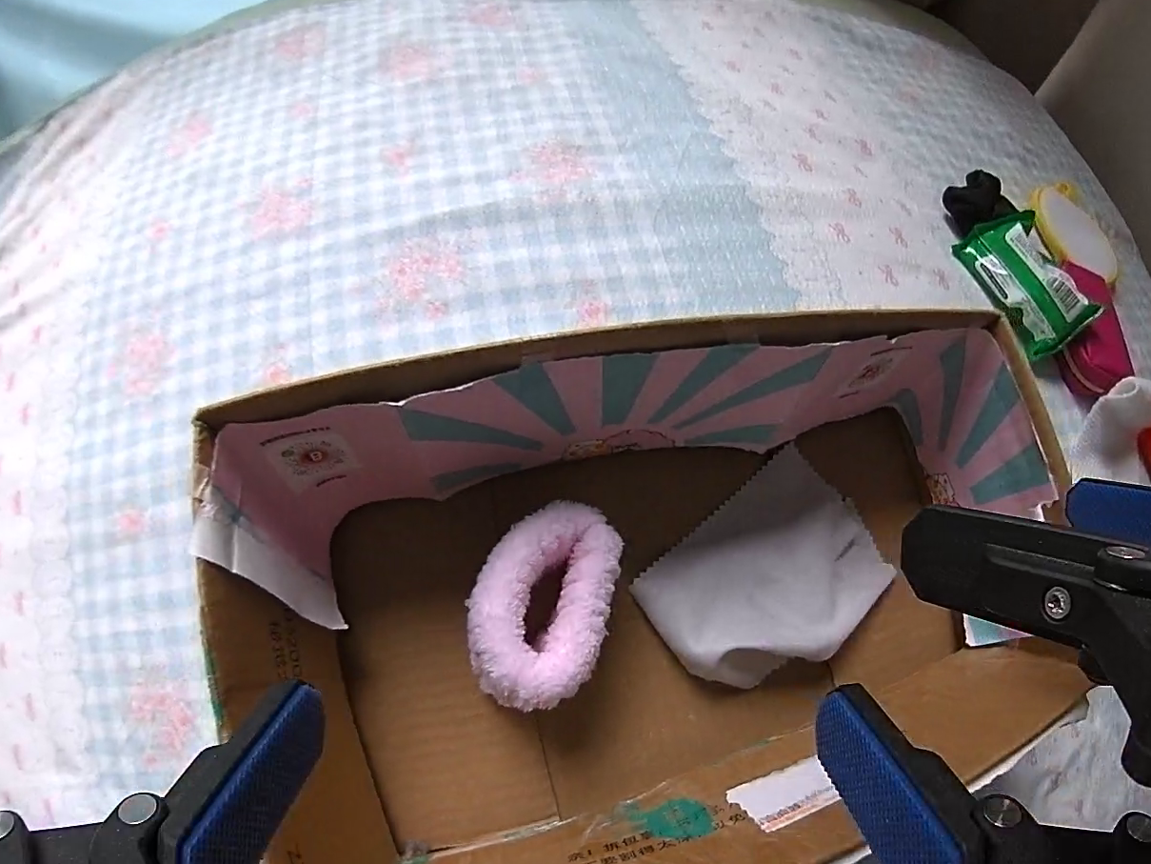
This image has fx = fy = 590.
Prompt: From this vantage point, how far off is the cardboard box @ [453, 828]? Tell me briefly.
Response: Close to 22.0 centimetres.

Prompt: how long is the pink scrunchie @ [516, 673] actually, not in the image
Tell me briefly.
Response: Maybe 7.5 centimetres.

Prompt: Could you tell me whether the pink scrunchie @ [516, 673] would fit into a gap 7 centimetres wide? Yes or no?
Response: yes

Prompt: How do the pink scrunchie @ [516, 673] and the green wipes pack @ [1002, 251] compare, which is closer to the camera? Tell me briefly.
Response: Looks like the pink scrunchie.

